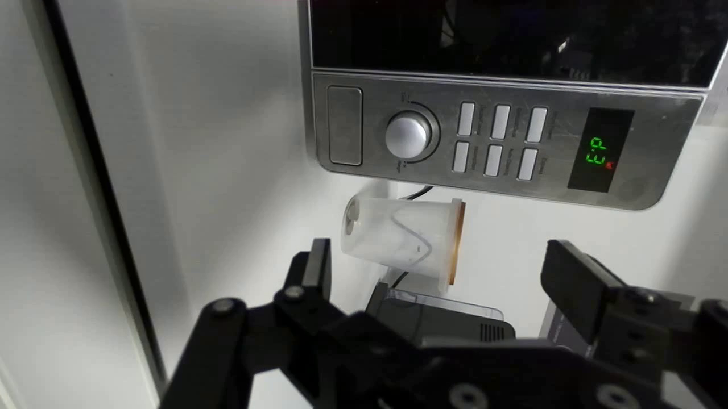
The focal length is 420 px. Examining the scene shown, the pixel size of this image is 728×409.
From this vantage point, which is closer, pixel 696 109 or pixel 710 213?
pixel 696 109

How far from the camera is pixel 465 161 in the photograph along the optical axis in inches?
10.91

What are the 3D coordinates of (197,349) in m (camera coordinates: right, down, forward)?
(-0.038, 0.032, 0.093)

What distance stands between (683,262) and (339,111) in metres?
0.669

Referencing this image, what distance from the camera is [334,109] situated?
11.47 inches

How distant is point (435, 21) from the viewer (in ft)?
0.818

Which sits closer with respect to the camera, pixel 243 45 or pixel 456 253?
pixel 243 45

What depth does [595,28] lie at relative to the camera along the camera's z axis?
0.741 feet

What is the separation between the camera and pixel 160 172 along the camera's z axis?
19.2cm

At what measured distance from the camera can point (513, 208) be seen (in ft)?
2.324

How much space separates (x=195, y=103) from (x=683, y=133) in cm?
26.4

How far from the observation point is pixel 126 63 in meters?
0.171

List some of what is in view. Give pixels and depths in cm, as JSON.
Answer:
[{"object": "lit display", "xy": [600, 150], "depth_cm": 25.1}, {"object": "round knob", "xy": [408, 135], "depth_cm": 27.1}]

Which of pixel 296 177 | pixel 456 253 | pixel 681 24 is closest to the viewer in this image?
pixel 681 24

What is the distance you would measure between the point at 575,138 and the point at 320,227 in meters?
0.229

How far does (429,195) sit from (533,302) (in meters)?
0.286

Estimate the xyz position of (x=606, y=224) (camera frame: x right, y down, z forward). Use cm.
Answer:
(39.0, 2.9, 67.7)

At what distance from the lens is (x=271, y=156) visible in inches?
11.07
